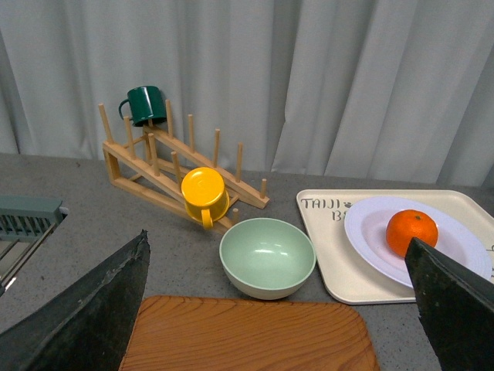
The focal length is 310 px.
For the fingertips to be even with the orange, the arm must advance 306 mm.
